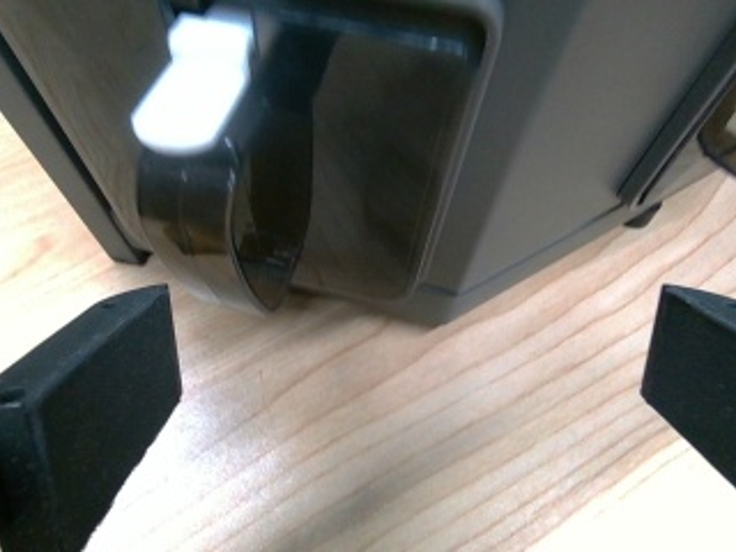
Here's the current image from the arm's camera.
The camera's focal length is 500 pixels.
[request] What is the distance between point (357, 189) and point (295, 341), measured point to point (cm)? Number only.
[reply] 6.1
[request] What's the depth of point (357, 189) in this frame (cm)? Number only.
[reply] 9.2
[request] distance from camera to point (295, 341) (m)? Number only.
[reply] 0.140
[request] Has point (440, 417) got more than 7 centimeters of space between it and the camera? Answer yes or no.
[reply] yes
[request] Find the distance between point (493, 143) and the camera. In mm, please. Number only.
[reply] 83
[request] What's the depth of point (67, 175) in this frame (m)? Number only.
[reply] 0.113
